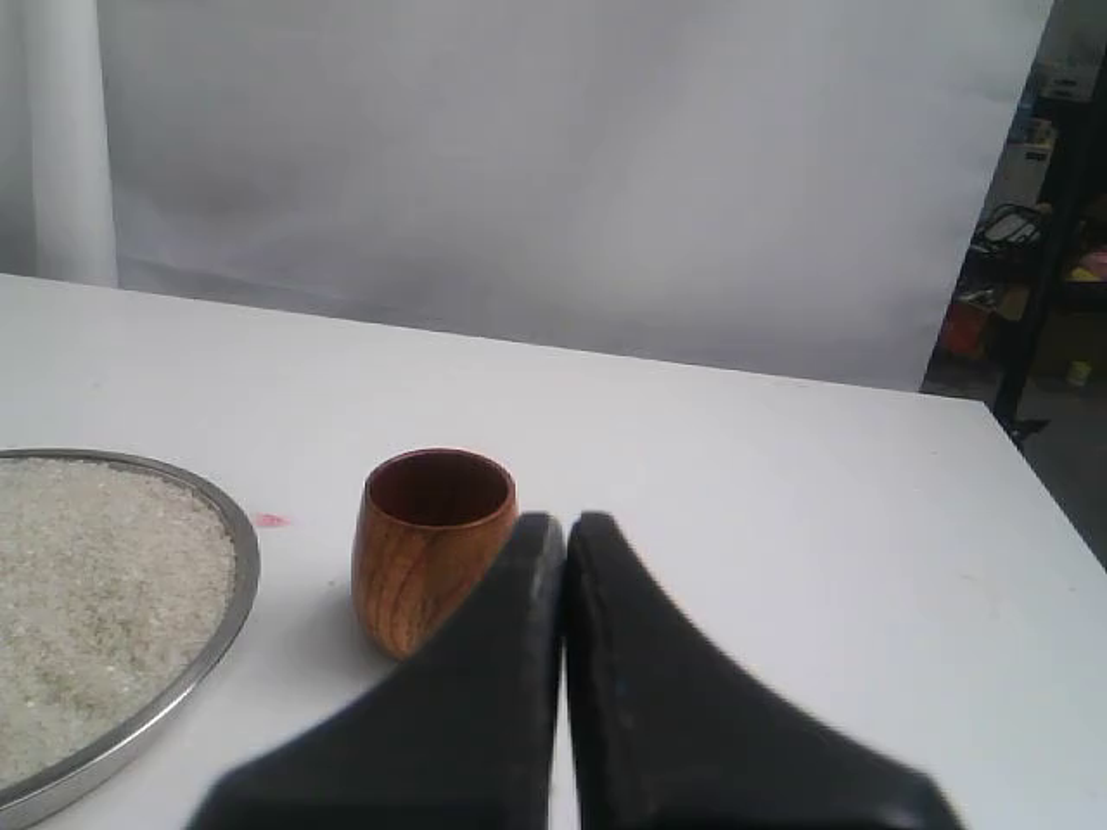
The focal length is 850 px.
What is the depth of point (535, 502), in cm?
51.5
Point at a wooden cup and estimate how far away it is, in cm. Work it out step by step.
Position in the image: (440, 510)
Opposite edges: (359, 618), (476, 455)
Apparent span = √((476 - 359)² + (618 - 455)²) = 201 px
True span ≈ 9.0 cm
Depth = focal length × true span / apparent span = 850 × 9.0 / 201 = 38.1 cm
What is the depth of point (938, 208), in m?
0.768
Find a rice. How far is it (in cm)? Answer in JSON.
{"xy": [116, 561], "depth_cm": 38.1}
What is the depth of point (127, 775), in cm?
31.7
